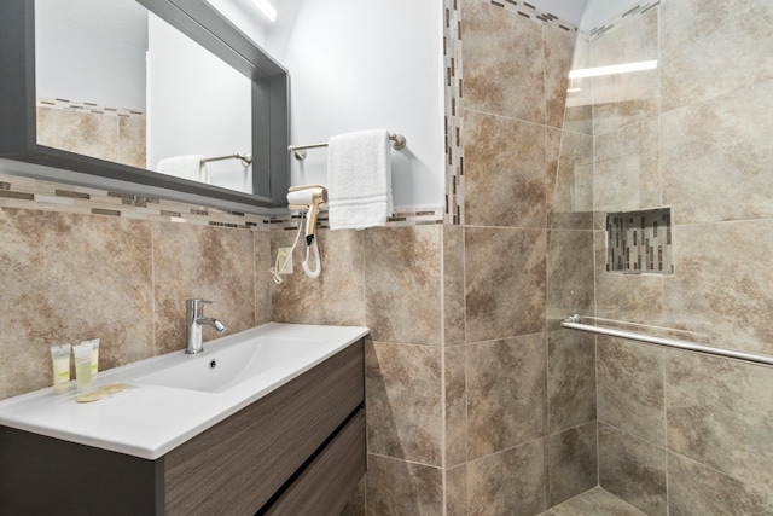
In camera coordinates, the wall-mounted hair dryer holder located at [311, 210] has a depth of 157 cm.
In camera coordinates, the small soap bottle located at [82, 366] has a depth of 99 cm.
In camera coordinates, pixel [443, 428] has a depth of 148 cm.
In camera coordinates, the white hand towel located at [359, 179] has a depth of 152 cm.
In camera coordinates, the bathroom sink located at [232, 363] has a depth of 139 cm.
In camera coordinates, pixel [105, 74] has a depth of 114 cm.
